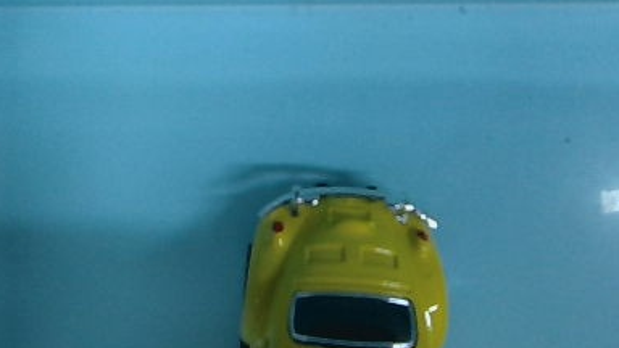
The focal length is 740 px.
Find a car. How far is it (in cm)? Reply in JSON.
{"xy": [344, 289], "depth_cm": 15.4}
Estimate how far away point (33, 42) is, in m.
0.188
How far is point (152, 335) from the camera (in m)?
0.189
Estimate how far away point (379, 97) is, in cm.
18.4
